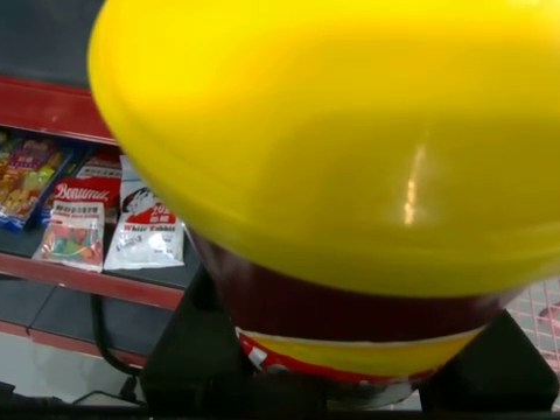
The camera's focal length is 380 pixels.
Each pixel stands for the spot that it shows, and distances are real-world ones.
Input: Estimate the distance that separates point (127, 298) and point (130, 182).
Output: Roughly 20.4 centimeters.
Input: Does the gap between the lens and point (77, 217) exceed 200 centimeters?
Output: No.
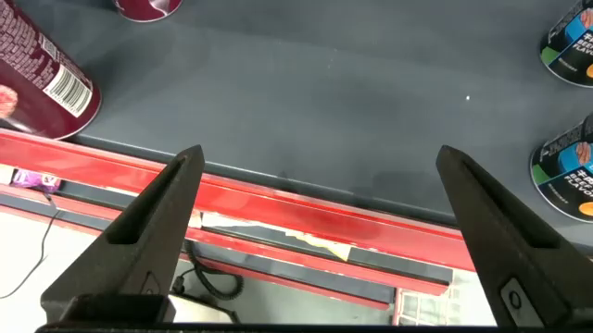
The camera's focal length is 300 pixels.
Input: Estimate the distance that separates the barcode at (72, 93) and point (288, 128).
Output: Roughly 16.1 centimeters.
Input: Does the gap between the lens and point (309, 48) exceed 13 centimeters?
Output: Yes.
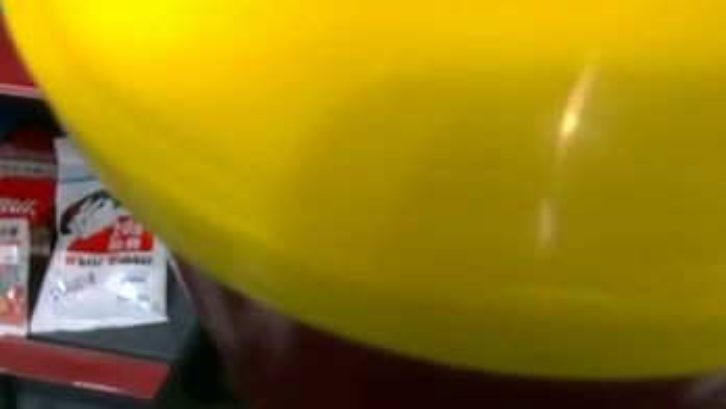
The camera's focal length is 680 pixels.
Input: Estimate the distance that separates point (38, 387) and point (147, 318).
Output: Roughly 49.1 centimeters.
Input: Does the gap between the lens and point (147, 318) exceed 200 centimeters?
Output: No.
